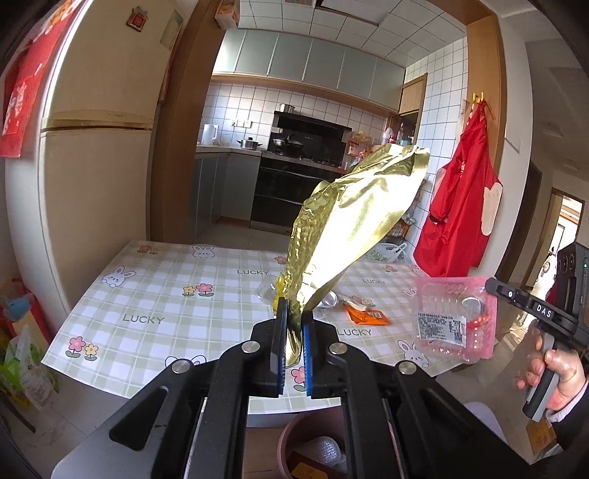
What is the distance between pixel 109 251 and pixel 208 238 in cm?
133.3

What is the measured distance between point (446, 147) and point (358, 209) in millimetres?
1816

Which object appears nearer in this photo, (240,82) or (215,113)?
(240,82)

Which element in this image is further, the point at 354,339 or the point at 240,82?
the point at 240,82

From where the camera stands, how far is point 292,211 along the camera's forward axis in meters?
2.327

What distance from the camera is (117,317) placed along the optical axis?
1.151ft

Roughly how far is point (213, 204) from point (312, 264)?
2000mm

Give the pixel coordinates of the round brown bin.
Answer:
(295, 435)

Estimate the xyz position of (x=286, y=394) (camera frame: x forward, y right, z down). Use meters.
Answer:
(0.311, -0.010, 0.243)

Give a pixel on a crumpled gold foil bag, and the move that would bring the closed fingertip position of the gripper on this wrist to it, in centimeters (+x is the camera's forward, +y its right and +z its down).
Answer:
[353, 217], offset (-3.9, 2.5, -4.6)

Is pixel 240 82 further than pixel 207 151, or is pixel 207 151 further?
pixel 240 82

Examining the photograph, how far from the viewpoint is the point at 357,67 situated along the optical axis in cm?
188.2

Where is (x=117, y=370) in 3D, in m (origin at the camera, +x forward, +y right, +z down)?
(0.248, -0.293, 0.209)

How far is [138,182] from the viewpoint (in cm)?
65.4

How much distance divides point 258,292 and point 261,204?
181.4 centimetres

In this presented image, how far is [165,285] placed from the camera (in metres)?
0.496

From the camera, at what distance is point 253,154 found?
6.767 ft

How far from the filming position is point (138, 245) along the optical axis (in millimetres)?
629

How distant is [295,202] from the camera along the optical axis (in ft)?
7.515
